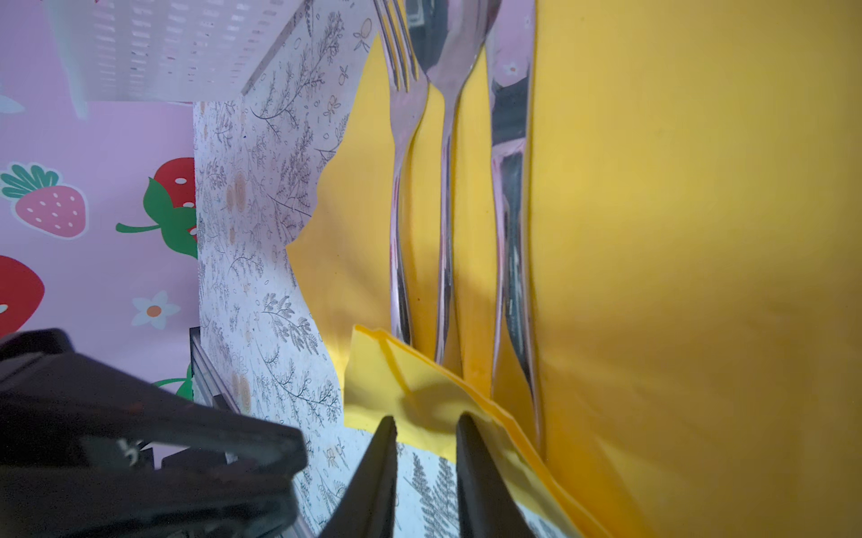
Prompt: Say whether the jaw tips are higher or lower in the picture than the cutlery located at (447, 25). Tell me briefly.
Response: In the picture, the jaw tips appear lower than the cutlery located at (447, 25).

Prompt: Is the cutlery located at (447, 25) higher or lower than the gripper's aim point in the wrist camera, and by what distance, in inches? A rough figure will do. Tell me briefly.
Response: A correction of 4 in up.

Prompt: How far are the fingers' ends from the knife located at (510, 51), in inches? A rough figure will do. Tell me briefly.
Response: roughly 4 in

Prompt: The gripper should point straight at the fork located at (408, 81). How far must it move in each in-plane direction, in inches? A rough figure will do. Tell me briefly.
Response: 0 in left and 4 in up, then it's aligned.

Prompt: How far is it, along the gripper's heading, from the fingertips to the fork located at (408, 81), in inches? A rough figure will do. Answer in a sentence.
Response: That'd be 3 in.

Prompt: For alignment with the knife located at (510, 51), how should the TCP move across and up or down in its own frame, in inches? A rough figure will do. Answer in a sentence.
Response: Aligning the claw with the knife located at (510, 51) in the gripper frame takes 1 in right and 4 in up.

